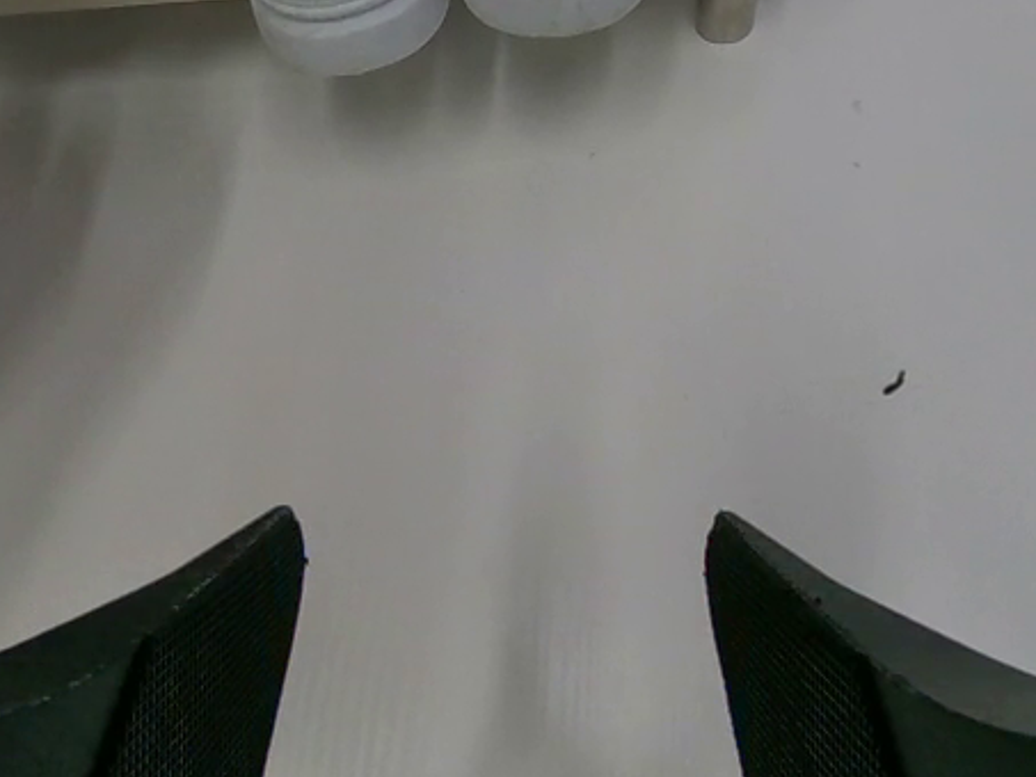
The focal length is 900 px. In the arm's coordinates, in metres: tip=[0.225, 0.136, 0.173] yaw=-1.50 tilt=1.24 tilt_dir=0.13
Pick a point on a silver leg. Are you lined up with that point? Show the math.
Silver leg: pixel (728, 12)
Spot straight below the gripper: (590, 651)
Gap right in the picture ≈ 0.063 m
Gap up in the picture ≈ 0.245 m
Picture right, in the arm's axes = (cos(yaw), sin(yaw)) = (cos(-1.50), sin(-1.50)) = (0.071, -0.997)
Picture up, in the arm's axes = (-sin(yaw), cos(yaw)) = (0.997, 0.071)
Move = gap right · picture right + gap up · picture up = 0.063 · (0.071, -0.997) + 0.245 · (0.997, 0.071) = (0.249, -0.045) m
Target = tip + move = (0.225, 0.136) + (0.249, -0.045) = (0.474, 0.091) m
Length of the move = √(0.249² + (-0.045)²) = 0.253 m
Lined up (within 0.02 m)? 0.253 ≥ 0.02, so no
